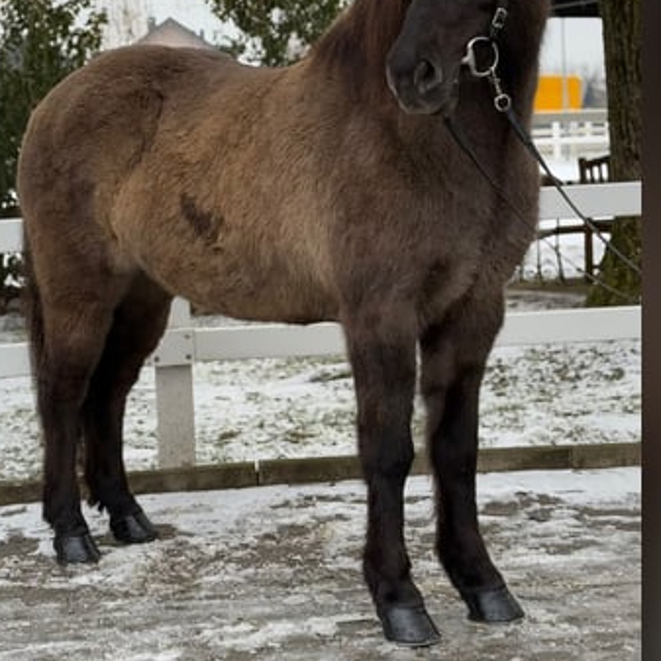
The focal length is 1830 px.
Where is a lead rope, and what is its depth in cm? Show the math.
Location: (522, 140)
Opposite edges: (467, 46), (620, 297)
Apparent span = √((620 - 467)² + (297 - 46)²) = 294 px
Real span ≈ 69.6 cm
Distance = focal length × real span / apparent span = 1830 × 69.6 / 294 = 433.2 cm
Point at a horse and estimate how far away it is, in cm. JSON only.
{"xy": [312, 212], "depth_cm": 470.5}
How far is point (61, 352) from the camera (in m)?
5.427
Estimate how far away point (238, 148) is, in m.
5.012
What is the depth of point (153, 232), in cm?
521.9
